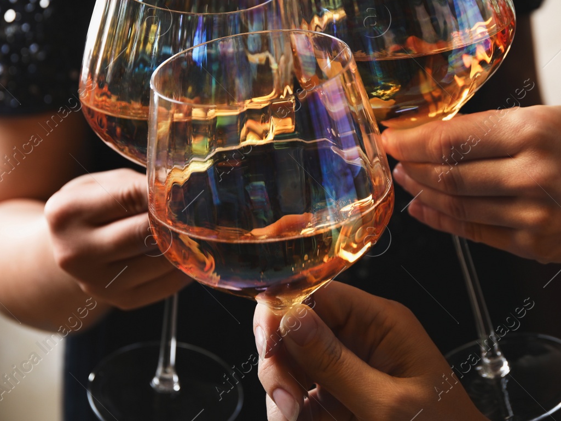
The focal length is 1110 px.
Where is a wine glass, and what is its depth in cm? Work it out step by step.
Pixel: (266, 165)
Edges: (248, 33), (284, 311)
Size in pixels = √((284 - 248)² + (311 - 33)²) = 280 px
Actual size ≈ 11.3 cm
Depth = focal length × actual size / size in pixels = 1110 × 11.3 / 280 = 44.8 cm
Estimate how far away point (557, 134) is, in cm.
53.5
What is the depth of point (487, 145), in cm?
53.7
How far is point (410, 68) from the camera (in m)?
0.51
